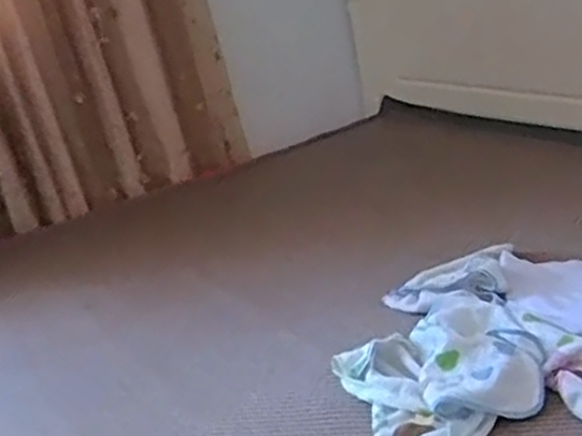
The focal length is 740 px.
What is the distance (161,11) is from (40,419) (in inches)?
48.05

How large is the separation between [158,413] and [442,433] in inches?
17.84

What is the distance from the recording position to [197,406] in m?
1.150

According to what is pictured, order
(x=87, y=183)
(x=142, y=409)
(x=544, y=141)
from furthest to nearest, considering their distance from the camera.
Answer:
(x=87, y=183) → (x=544, y=141) → (x=142, y=409)

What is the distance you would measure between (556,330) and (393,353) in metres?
0.236

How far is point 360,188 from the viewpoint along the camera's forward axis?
80.57 inches

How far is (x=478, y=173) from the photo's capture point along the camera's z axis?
1.905 meters

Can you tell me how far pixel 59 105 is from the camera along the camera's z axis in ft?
6.411

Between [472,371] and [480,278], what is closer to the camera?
[472,371]

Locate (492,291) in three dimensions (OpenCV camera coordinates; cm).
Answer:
(32.0, 11.8, 115.5)

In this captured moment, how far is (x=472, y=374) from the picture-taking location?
938 mm

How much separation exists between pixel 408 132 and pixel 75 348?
1.103 meters

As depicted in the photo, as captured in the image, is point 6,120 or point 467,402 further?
point 6,120

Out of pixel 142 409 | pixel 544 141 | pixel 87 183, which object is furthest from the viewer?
pixel 87 183

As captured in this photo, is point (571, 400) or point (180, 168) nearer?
point (571, 400)

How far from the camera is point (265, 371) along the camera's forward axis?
46.12 inches

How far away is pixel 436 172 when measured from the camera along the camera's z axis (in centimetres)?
195.7

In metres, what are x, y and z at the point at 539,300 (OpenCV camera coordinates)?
(0.373, 0.125, 1.080)

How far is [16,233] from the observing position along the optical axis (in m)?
1.962

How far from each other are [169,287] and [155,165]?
69.6 centimetres

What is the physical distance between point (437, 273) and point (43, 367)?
653 millimetres

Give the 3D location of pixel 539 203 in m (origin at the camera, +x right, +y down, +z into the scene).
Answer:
(0.622, -0.034, 1.791)

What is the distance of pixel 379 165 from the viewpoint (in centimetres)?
205.3
